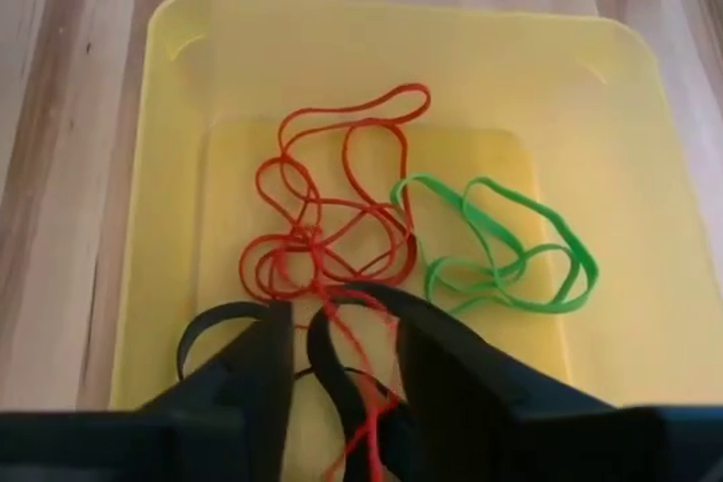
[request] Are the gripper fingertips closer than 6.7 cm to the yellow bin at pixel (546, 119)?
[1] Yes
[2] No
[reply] [2]
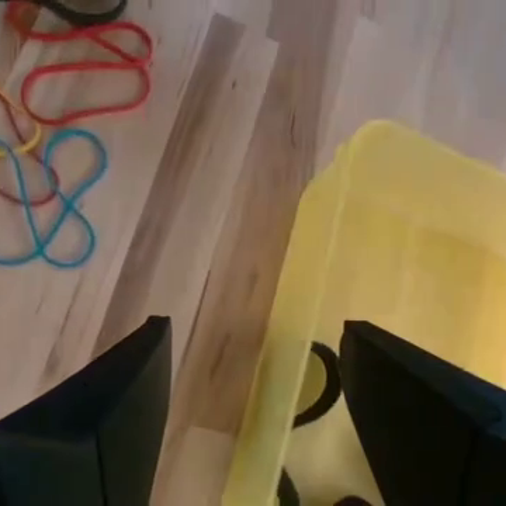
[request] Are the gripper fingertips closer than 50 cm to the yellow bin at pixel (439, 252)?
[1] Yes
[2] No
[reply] [1]
